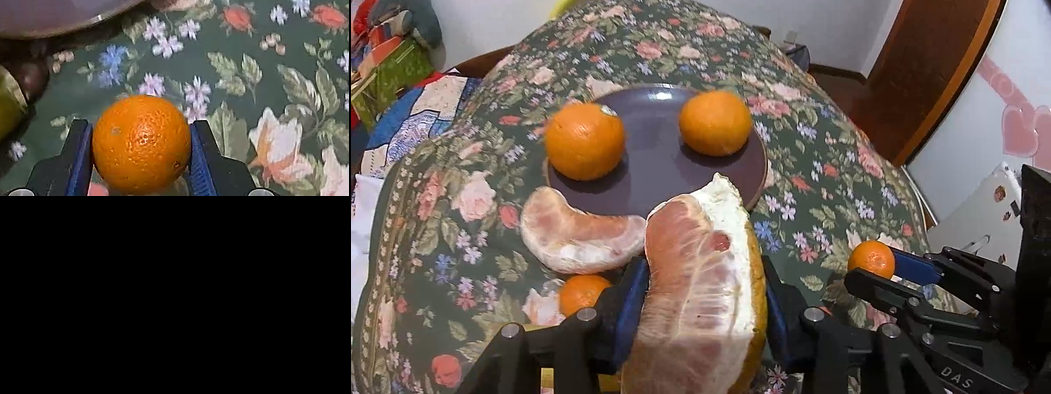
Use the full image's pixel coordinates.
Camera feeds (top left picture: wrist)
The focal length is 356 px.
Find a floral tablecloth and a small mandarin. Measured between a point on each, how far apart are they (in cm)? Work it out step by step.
Floral tablecloth: at (346, 33), depth: about 18.9 cm
Small mandarin: at (141, 144), depth: about 10.1 cm
Difference in the image plane: about 13.2 cm
Depth difference = 18.9 - 10.1 = 8.8 cm
Distance = sqrt(difference in the image plane^2 + depth difference^2) = sqrt(13.2^2 + 8.8^2) = 15.9 cm
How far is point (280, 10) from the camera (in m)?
0.20
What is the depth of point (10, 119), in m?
0.17
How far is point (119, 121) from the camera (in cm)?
10.8
